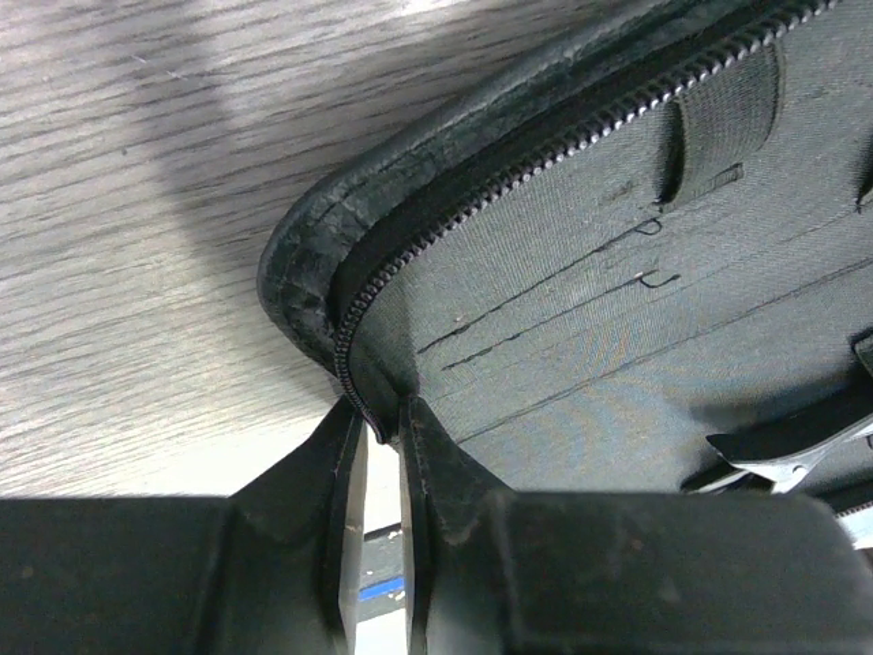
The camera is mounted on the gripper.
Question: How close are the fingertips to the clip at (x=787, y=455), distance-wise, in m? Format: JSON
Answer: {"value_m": 0.153}

